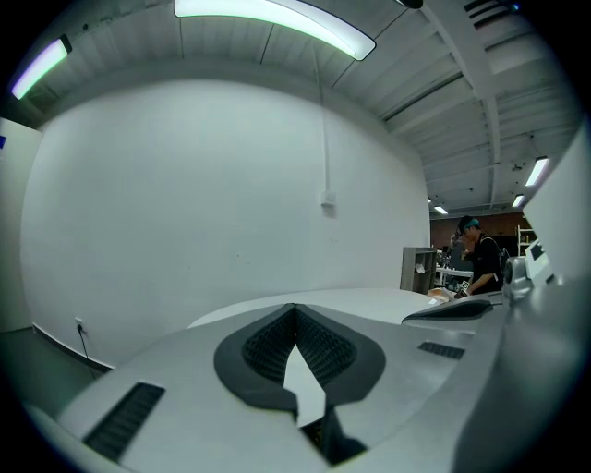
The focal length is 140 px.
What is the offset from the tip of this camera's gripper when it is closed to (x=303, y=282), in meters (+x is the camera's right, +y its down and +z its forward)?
(0.047, 0.204, 0.684)

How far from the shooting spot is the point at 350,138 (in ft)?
3.218

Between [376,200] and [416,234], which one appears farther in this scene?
[416,234]

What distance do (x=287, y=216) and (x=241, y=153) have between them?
0.439 metres

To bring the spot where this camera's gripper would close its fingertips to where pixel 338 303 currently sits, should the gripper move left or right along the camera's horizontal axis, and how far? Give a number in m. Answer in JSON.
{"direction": "right", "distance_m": 0.212}

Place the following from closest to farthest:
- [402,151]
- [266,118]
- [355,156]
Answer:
[266,118], [355,156], [402,151]

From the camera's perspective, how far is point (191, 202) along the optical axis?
0.586 meters

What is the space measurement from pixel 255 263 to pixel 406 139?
2516 millimetres

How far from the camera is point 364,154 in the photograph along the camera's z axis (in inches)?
40.59

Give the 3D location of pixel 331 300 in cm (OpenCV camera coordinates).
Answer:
(19.7, 32.5, 67.7)

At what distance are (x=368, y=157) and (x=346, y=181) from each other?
43.3 centimetres

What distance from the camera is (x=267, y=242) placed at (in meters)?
0.724

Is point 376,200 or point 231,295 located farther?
point 376,200

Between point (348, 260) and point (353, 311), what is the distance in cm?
43.2

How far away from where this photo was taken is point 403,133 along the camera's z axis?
131.9 cm

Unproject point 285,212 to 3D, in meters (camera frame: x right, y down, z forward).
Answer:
(-0.045, -0.141, 0.766)

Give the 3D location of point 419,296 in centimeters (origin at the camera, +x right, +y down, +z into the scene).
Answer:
(75.4, 34.8, 63.6)

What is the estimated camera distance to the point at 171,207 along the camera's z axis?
21.48 inches

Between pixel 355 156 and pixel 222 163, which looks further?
pixel 355 156

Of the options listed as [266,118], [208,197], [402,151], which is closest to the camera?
[208,197]

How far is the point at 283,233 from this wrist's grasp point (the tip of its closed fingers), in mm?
656

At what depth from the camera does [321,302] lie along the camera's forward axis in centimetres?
65.3

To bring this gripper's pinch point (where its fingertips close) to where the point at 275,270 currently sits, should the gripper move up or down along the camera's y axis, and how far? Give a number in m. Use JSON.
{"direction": "down", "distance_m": 0.119}

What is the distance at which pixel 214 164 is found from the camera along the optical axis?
2.051ft

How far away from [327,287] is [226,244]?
64.7 centimetres

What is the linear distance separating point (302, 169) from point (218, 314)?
0.875 m

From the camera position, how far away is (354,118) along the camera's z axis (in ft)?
3.362
